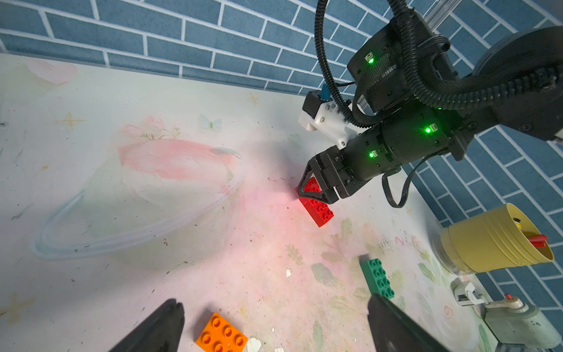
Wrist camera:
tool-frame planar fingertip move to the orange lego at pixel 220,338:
5.9 centimetres left / 14.3 centimetres down
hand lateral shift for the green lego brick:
17.3 centimetres right
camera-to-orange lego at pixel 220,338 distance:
21.3 centimetres
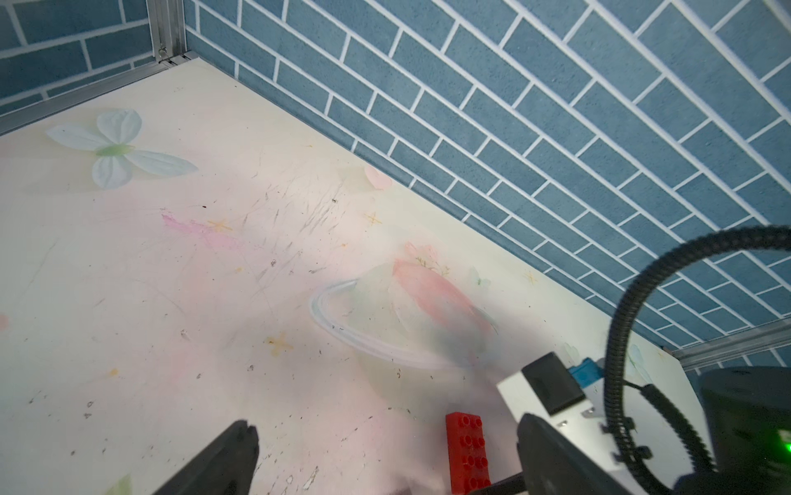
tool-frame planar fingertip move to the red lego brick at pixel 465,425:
7.8 centimetres right / 16.8 centimetres down
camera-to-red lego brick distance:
27.4 centimetres
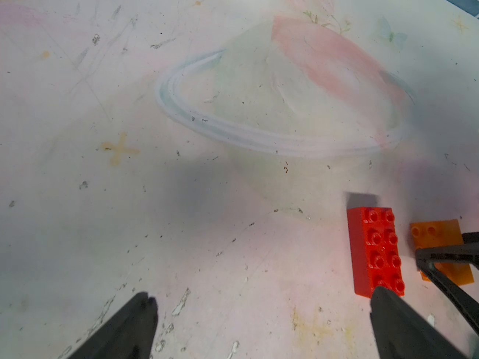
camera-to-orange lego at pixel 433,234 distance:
21.6 centimetres
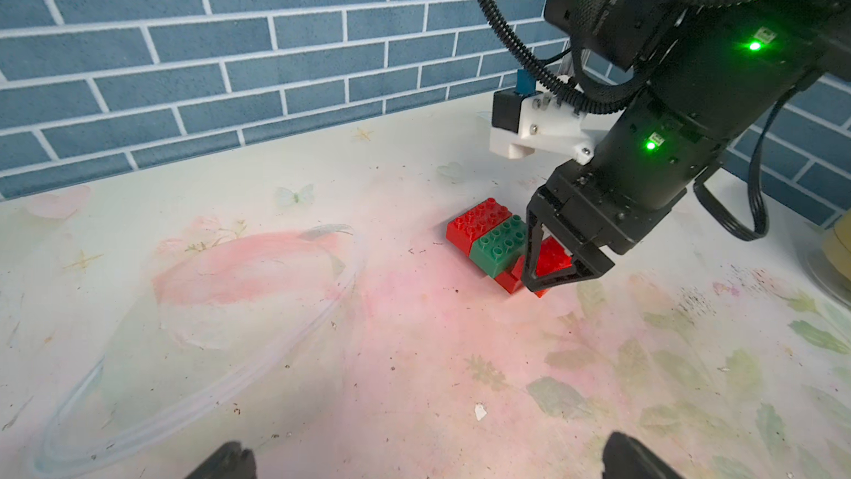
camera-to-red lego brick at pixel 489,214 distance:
36.8 centimetres
